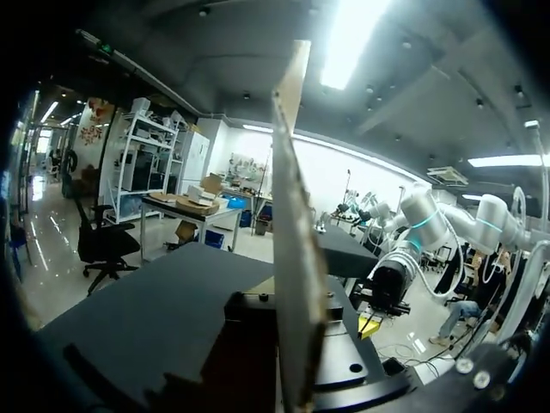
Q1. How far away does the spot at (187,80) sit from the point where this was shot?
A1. 2.60 m.

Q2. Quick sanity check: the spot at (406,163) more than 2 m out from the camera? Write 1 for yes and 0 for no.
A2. 1

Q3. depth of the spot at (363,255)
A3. 1.20 m.

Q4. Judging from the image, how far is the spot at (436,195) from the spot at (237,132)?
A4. 6.33 m.

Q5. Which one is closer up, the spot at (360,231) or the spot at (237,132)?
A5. The spot at (360,231).

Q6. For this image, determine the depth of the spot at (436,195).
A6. 4.10 m.

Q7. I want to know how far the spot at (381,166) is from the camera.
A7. 4.66 m.

